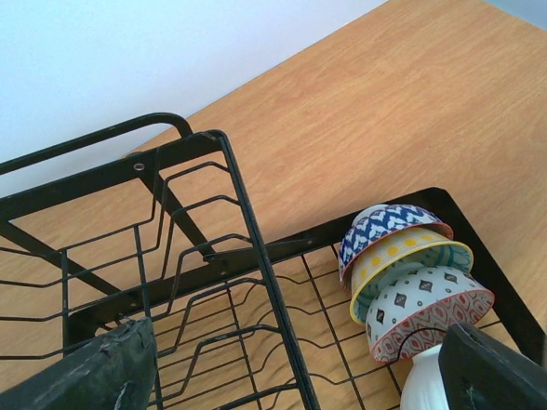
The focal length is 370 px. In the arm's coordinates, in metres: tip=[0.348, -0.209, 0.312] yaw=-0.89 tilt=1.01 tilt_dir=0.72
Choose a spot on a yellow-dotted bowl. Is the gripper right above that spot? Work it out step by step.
Yellow-dotted bowl: pixel (416, 244)
Spot straight below the gripper: (307, 372)
Error right in the picture ~ 0.085 m
Error up in the picture ~ 0.116 m
Picture right, in the arm's axes = (cos(yaw), sin(yaw)) = (cos(-0.89), sin(-0.89)) = (0.629, -0.777)
Picture up, in the arm's axes = (-sin(yaw), cos(yaw)) = (0.777, 0.629)
Move = error right * picture right + error up * picture up = 0.085 * (0.629, -0.777) + 0.116 * (0.777, 0.629) = (0.144, 0.007) m
Goal = tip + move = (0.348, -0.209) + (0.144, 0.007) = (0.492, -0.202) m
Length of the move = sqrt(0.144**2 + 0.007**2) = 0.144 m
Lined up (within 0.02 m)? 0.144 >= 0.02, so no
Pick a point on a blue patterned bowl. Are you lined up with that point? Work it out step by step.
Blue patterned bowl: pixel (389, 219)
Spot straight below the gripper: (307, 372)
Error right in the picture ~ 0.066 m
Error up in the picture ~ 0.141 m
Picture right, in the arm's axes = (cos(yaw), sin(yaw)) = (cos(-0.89), sin(-0.89)) = (0.629, -0.777)
Picture up, in the arm's axes = (-sin(yaw), cos(yaw)) = (0.777, 0.629)
Move = error right * picture right + error up * picture up = 0.066 * (0.629, -0.777) + 0.141 * (0.777, 0.629) = (0.151, 0.037) m
Goal = tip + move = (0.348, -0.209) + (0.151, 0.037) = (0.499, -0.172) m
Length of the move = sqrt(0.151**2 + 0.037**2) = 0.155 m
Lined up (within 0.02 m)? 0.155 >= 0.02, so no
